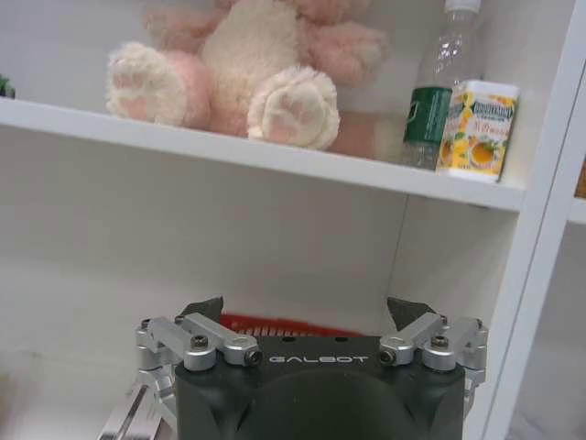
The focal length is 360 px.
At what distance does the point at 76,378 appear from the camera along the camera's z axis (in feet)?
1.609

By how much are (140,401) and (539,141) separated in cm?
49.0

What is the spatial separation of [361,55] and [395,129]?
0.363 feet

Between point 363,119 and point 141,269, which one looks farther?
point 141,269

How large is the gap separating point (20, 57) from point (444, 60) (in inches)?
20.43

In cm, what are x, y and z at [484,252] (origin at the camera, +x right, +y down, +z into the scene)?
(16.5, 2.5, 30.2)

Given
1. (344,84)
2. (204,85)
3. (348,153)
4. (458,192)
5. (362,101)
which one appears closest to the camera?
(458,192)

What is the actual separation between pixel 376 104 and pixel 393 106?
22 mm

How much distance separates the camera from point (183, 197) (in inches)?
19.38

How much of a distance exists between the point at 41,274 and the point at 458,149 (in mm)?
552

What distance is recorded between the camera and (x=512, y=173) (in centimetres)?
28.3

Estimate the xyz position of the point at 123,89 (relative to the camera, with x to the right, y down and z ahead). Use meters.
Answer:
(-0.133, -0.106, 0.282)

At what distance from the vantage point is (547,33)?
0.886 ft

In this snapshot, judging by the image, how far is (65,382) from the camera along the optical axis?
18.74 inches

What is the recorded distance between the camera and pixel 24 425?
1.302ft

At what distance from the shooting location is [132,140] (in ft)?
0.824

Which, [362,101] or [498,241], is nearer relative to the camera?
[498,241]

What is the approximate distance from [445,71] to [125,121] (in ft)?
0.946

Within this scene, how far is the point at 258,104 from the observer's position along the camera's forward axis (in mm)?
273

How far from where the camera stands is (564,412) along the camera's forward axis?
1.824ft

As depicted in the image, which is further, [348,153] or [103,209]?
[103,209]

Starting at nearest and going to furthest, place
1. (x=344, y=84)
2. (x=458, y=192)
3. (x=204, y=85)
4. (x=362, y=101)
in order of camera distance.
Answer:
(x=458, y=192), (x=204, y=85), (x=344, y=84), (x=362, y=101)

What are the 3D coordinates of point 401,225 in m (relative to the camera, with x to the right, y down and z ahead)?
(0.157, 0.003, 0.505)
